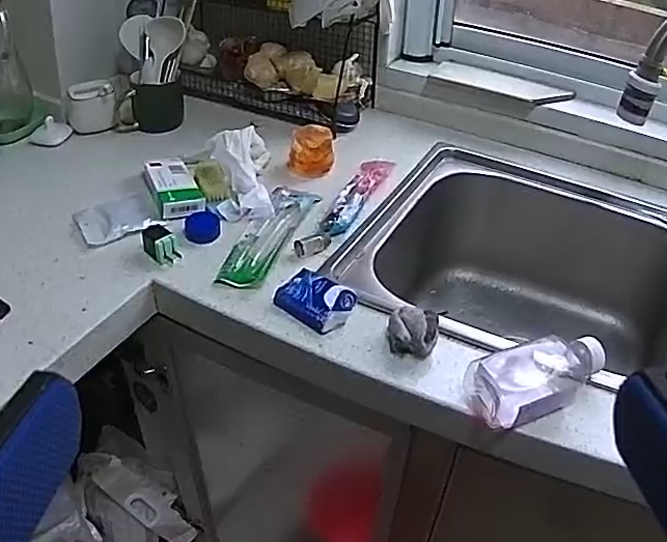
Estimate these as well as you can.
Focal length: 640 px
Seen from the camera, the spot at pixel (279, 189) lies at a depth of 81.8 cm.
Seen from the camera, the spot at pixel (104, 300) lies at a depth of 63.3 cm.
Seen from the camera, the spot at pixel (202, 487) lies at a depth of 92.7 cm.
